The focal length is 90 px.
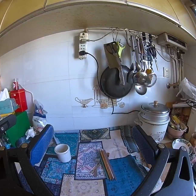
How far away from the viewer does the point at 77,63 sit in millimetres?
609

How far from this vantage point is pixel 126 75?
57.0 centimetres

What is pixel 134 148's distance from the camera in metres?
0.549

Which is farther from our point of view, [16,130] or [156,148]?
[16,130]

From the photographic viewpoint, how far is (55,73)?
0.613 meters

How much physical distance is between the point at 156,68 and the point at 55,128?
0.999 metres

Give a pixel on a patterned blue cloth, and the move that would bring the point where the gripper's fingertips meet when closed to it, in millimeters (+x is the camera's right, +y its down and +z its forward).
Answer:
(125, 170), offset (163, 352, 248)

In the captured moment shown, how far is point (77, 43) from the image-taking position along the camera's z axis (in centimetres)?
57.4

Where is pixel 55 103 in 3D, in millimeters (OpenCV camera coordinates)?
(-326, 44, 663)

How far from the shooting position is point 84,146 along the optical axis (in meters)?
0.600

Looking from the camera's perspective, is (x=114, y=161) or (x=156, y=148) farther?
(x=114, y=161)

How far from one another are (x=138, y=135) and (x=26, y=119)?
0.812m

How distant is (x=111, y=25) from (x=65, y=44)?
0.359 m

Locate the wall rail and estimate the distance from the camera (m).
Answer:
(126, 29), 0.496 m

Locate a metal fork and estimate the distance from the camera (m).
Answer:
(96, 167), 0.413 m

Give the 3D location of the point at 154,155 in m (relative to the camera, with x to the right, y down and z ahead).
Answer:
(0.051, 0.050, 0.059)

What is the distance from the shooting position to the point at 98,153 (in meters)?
0.525

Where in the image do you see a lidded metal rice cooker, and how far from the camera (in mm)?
(154, 117), 489 mm

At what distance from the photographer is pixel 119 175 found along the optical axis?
34.7cm

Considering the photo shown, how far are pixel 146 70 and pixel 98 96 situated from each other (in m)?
0.392

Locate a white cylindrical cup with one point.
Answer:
[63,152]

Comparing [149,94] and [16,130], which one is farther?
[149,94]
